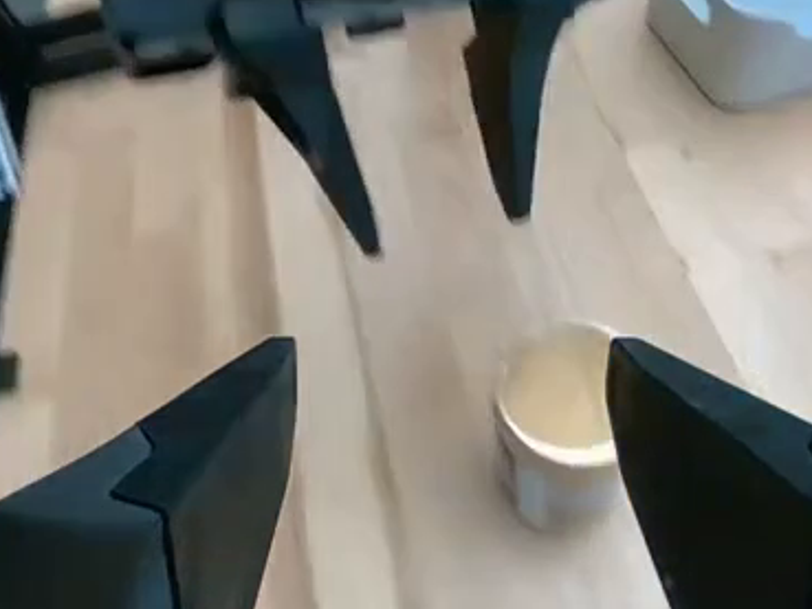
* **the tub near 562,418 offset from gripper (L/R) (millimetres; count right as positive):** 54
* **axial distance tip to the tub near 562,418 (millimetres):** 124
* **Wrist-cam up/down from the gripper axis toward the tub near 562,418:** down
